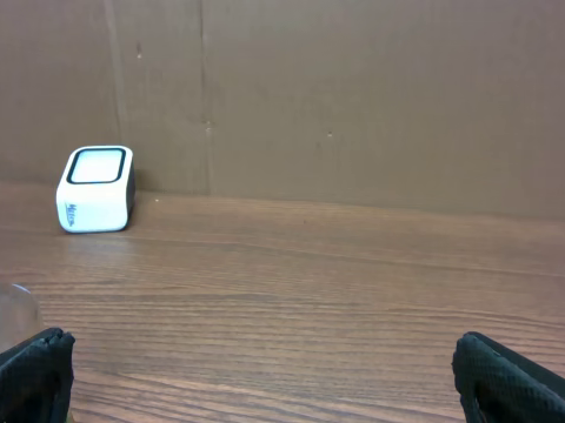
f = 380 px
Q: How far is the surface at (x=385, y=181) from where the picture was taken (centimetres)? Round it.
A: 61 centimetres
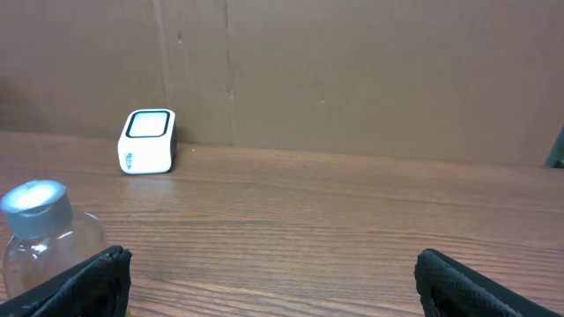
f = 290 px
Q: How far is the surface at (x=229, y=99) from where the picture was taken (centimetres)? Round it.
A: 61 centimetres
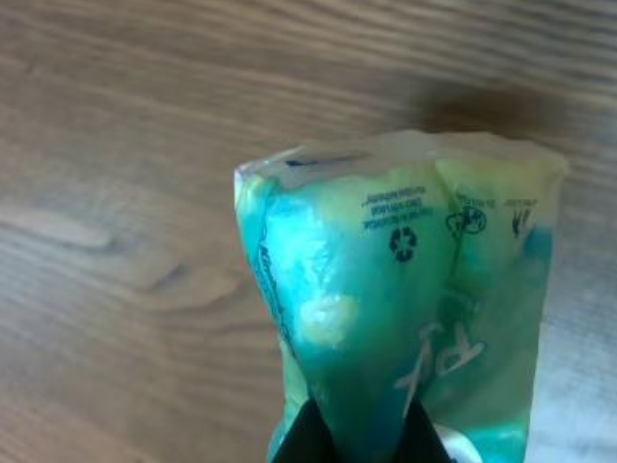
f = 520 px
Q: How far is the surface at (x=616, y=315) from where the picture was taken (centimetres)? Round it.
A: 15 centimetres
